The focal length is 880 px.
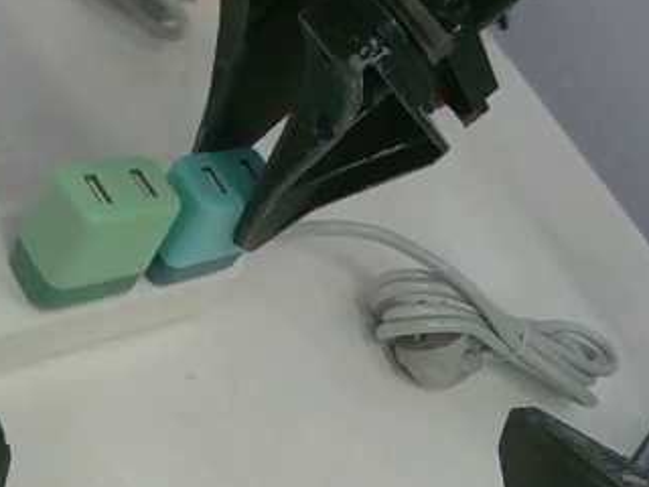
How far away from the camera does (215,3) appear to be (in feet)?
1.694

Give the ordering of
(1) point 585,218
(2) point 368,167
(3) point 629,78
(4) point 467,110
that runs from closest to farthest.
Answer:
(4) point 467,110, (2) point 368,167, (1) point 585,218, (3) point 629,78

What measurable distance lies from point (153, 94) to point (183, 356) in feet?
0.480

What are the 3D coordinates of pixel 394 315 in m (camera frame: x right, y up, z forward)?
(0.033, -0.036, 0.428)

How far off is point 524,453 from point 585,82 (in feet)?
2.369

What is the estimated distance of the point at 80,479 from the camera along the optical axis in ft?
0.970

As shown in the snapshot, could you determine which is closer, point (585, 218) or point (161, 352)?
point (161, 352)

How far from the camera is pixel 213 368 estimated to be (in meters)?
0.363

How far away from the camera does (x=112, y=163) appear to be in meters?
0.280

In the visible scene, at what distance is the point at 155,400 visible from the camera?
0.334 meters

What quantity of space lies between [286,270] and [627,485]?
32.6cm

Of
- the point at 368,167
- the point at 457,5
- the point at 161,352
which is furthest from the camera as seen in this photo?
the point at 161,352

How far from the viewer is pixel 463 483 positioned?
42.1 centimetres

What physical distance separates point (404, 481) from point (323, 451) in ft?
0.150

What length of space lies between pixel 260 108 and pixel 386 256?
0.194 metres

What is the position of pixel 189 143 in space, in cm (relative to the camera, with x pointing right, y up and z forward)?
(-6.7, 4.9, 43.2)

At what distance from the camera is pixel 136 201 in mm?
272

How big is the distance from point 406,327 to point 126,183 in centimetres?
19.1

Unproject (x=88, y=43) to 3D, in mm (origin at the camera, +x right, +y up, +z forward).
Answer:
(-115, 96, 426)

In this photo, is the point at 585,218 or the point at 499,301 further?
the point at 585,218

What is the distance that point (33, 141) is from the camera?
36.9 centimetres

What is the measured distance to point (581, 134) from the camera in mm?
820

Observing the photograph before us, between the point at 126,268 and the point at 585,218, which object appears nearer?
the point at 126,268
